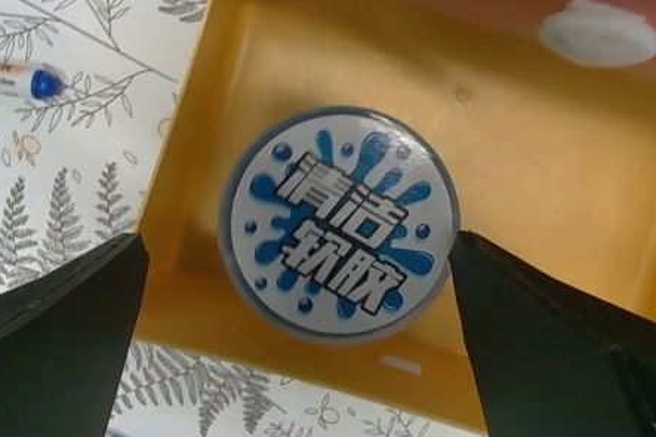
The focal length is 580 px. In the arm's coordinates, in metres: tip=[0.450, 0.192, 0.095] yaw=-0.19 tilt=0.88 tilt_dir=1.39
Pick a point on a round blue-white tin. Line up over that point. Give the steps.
Round blue-white tin: pixel (339, 211)
Going straight down, the gripper lands at: (297, 246)
Gap right in the picture ≈ 0.010 m
Gap up in the picture ≈ 0.009 m
Picture right, in the arm's axes = (cos(yaw), sin(yaw)) = (cos(-0.19), sin(-0.19)) = (0.982, -0.189)
Picture up, in the arm's axes = (-sin(yaw), cos(yaw)) = (0.189, 0.982)
Move = gap right × picture right + gap up × picture up = 0.010 × (0.982, -0.189) + 0.009 × (0.189, 0.982) = (0.012, 0.007) m
Goal = tip + move = (0.450, 0.192) + (0.012, 0.007) = (0.462, 0.199) m
Length of the move = √(0.012² + 0.007²) = 0.014 m
Lined up before the move (within 0.02 m)? 0.014 < 0.02, so yes
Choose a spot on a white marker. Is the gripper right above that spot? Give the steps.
White marker: pixel (21, 80)
Going straight down, the gripper lands at: (297, 246)
Gap right in the picture ≈ -0.105 m
Gap up in the picture ≈ 0.054 m
Picture right, in the arm's axes = (cos(yaw), sin(yaw)) = (cos(-0.19), sin(-0.19)) = (0.982, -0.189)
Picture up, in the arm's axes = (-sin(yaw), cos(yaw)) = (0.189, 0.982)
Move = gap right × picture right + gap up × picture up = -0.105 × (0.982, -0.189) + 0.054 × (0.189, 0.982) = (-0.093, 0.073) m
Goal = tip + move = (0.450, 0.192) + (-0.093, 0.073) = (0.357, 0.265) m
Length of the move = √((-0.093)² + 0.073²) = 0.118 m
Lined up (within 0.02 m)? 0.118 ≥ 0.02, so no
